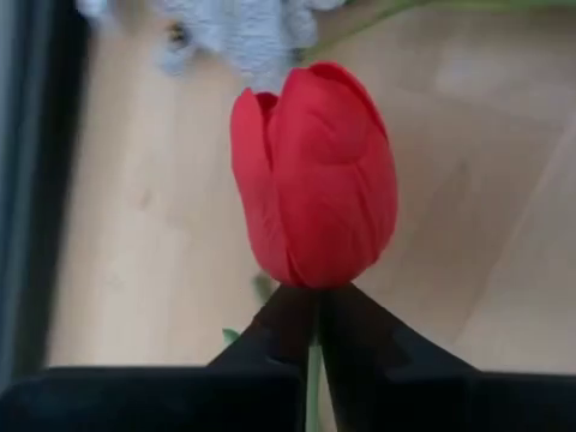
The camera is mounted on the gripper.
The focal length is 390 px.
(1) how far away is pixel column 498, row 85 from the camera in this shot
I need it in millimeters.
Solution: It's about 105 millimeters away.
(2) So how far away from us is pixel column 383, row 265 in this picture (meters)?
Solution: It's roughly 0.124 meters from the lens.
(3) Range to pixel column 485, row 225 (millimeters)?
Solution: I'd estimate 111 millimeters.
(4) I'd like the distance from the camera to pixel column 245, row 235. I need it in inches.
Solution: That's 5.5 inches.
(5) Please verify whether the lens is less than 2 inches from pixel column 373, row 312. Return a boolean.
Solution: False
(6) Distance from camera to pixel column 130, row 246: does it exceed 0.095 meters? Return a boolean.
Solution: True
